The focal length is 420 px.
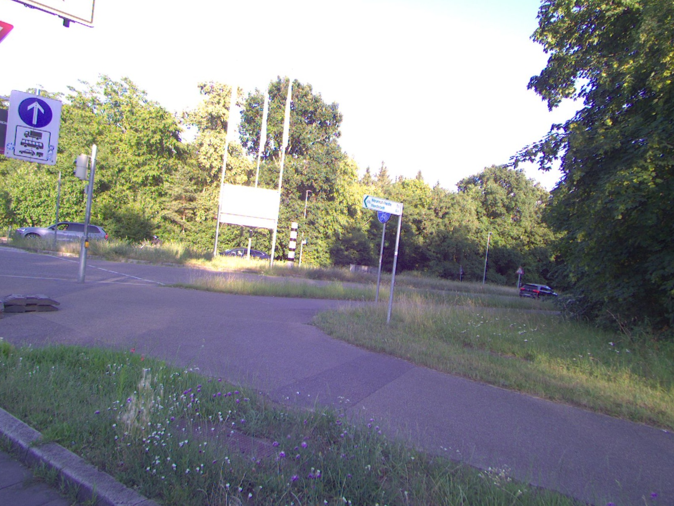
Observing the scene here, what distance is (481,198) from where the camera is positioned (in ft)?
240

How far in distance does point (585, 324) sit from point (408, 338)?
753cm

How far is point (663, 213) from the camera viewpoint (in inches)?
351

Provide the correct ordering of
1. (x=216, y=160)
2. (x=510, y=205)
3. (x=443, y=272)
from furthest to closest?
(x=510, y=205) → (x=443, y=272) → (x=216, y=160)

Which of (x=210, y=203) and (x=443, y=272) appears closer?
(x=210, y=203)

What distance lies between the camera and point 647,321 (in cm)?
1011

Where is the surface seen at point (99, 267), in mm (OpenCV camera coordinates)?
(-9118, 524, 15653)

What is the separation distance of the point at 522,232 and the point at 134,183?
6204 cm

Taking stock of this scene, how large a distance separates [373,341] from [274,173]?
133 ft

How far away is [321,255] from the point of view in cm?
4960

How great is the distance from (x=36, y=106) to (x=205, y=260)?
16.2 metres

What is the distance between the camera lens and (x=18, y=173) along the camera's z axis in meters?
37.3

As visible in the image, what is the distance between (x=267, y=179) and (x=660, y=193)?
4027 cm

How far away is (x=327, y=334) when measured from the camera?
750 cm

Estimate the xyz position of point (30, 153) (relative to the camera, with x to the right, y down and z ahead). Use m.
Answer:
(-4.31, -1.35, 5.76)

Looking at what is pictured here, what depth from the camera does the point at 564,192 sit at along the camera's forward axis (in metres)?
8.93

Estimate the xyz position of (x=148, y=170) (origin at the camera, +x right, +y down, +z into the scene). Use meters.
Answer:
(-21.33, -8.90, 46.54)

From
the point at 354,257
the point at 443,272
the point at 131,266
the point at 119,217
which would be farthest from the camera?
the point at 443,272

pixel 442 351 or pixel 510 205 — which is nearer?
pixel 442 351

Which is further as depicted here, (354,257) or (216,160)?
(354,257)

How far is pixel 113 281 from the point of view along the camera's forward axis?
1236 cm

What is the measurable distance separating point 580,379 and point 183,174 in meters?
45.1

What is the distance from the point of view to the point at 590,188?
9032 millimetres
